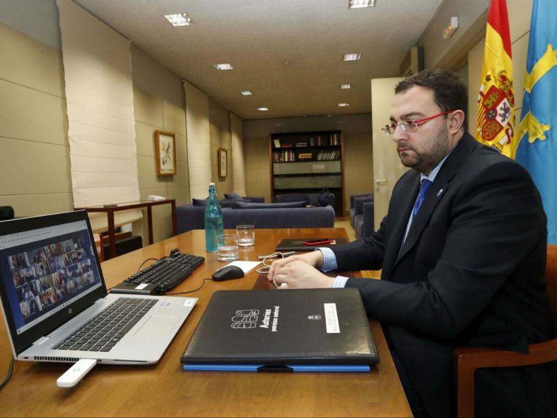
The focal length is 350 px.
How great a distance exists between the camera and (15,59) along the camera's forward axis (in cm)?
295

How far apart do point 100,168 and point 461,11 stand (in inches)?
159

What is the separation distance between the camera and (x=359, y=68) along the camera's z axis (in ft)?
19.6

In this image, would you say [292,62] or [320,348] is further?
[292,62]

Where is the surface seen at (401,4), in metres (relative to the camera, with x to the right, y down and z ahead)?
(1.34, -2.22, 3.83)

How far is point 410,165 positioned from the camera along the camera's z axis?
3.85ft

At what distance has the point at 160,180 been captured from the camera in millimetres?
5437

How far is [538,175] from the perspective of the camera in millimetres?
1891

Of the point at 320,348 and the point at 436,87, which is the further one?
the point at 436,87

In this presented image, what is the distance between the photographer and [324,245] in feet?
5.18

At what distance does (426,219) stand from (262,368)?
2.11ft

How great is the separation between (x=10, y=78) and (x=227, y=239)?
2675 millimetres

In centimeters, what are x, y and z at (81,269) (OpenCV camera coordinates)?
(-47, 14, 85)

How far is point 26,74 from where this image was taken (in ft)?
9.99

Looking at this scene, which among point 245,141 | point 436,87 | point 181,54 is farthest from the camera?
point 245,141

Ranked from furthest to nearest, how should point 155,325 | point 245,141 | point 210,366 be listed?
1. point 245,141
2. point 155,325
3. point 210,366

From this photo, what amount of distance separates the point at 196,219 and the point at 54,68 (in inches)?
94.4

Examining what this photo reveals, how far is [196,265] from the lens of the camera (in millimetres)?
1320

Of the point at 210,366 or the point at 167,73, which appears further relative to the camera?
the point at 167,73

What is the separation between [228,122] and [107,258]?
19.3 feet

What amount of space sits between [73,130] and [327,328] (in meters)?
3.75

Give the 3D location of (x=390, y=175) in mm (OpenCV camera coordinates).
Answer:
(1535, -458, 4839)

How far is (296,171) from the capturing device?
10.1m
